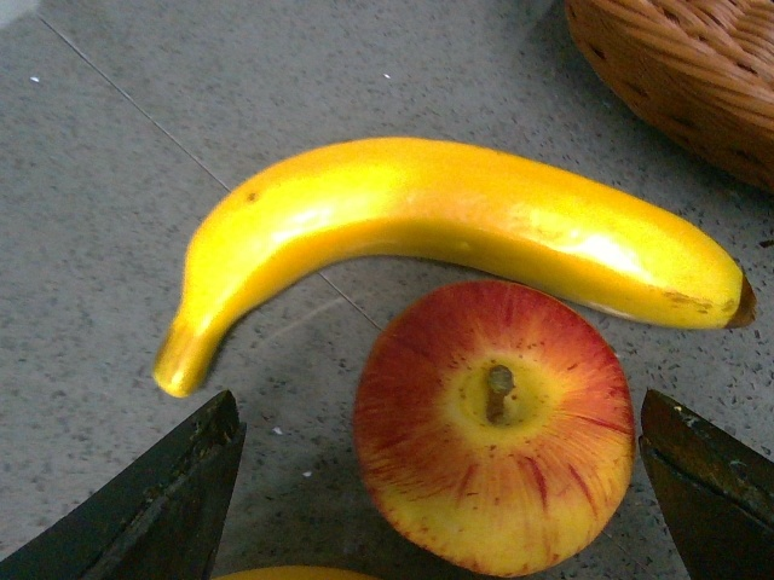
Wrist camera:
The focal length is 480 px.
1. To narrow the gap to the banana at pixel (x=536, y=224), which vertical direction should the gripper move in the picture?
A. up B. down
A
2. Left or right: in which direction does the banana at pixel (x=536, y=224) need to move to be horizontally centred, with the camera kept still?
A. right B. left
B
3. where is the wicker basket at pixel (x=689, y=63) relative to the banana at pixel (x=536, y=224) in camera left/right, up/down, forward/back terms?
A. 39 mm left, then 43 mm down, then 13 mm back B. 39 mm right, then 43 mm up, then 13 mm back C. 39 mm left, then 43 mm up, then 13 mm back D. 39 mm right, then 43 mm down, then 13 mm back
B
